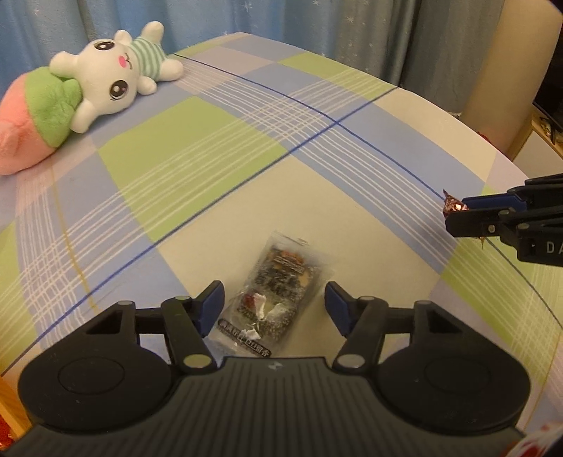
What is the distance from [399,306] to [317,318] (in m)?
0.06

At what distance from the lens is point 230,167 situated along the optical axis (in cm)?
23.4

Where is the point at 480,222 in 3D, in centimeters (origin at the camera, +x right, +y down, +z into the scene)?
(13.1, 0.0, 13.1)

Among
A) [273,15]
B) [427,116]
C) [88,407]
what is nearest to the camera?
[88,407]

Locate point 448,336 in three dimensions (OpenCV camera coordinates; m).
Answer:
(0.053, 0.035, 0.062)

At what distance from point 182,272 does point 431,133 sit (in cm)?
30.8

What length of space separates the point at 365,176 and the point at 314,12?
69.7 cm

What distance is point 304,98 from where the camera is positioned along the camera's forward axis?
300 mm

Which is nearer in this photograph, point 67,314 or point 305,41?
point 67,314

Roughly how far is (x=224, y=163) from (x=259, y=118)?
78mm

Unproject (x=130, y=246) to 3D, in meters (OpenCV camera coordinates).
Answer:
(-0.117, 0.020, 0.189)

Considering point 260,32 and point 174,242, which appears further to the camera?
point 260,32

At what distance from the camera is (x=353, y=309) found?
0.331 ft

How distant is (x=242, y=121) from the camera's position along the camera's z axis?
10.74 inches

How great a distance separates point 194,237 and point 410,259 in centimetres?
16.6

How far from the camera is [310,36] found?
26.61 inches

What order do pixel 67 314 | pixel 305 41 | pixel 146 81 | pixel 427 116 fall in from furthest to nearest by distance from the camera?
1. pixel 305 41
2. pixel 146 81
3. pixel 427 116
4. pixel 67 314

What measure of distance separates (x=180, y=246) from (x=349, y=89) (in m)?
0.29

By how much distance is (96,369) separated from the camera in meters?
0.05

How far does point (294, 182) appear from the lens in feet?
0.73

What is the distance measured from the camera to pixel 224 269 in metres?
0.18

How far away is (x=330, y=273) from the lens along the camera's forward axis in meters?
0.18

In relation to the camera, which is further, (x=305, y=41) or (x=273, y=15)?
(x=305, y=41)
